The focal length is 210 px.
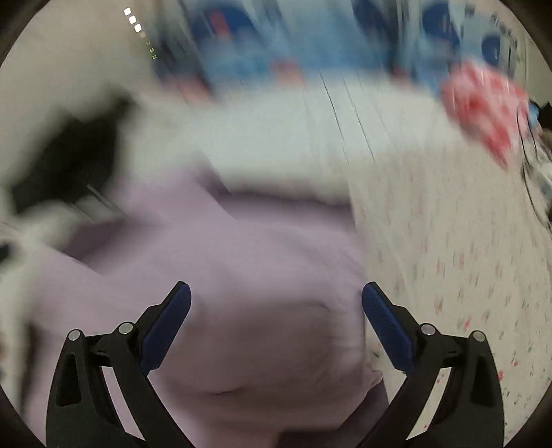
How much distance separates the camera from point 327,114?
0.377 meters

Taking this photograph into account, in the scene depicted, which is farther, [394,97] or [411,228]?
[394,97]

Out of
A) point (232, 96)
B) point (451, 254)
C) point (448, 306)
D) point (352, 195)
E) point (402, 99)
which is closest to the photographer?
point (448, 306)

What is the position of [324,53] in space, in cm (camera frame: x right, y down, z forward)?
(15.8, -54.9, 50.3)

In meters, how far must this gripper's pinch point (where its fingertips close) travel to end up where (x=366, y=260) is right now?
0.123

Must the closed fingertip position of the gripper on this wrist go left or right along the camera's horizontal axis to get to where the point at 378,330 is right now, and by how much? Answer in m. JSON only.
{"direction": "right", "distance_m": 0.052}

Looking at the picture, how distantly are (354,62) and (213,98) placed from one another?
0.492 meters

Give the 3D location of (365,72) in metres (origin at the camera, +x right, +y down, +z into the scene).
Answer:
(0.260, -0.439, 0.454)

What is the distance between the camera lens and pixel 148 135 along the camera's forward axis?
48.6 centimetres

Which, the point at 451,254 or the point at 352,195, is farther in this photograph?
the point at 352,195

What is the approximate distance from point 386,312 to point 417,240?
0.515 ft

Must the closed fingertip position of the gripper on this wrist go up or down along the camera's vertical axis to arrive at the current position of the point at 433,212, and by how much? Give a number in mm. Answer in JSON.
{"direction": "up", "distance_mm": 52}

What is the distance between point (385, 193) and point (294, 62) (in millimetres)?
559

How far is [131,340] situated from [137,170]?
0.515 metres

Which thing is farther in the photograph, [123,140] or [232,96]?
[232,96]

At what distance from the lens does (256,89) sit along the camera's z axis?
54.7cm

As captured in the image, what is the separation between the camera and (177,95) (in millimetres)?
567

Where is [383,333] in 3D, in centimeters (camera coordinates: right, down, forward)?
(5.3, 5.4, 8.6)

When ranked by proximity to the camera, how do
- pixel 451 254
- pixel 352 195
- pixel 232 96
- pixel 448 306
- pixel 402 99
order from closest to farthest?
pixel 448 306
pixel 451 254
pixel 352 195
pixel 402 99
pixel 232 96

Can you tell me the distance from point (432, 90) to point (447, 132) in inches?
7.44

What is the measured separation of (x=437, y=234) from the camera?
7.65 inches

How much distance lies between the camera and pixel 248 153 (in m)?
0.375

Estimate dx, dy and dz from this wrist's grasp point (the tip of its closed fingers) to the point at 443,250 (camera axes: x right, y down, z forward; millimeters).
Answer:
(185, -9, 51)

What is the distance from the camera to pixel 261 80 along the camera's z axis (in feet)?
1.906

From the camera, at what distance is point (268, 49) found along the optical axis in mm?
506

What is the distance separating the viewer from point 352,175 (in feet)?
0.947

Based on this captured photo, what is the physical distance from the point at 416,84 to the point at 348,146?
35.6 centimetres
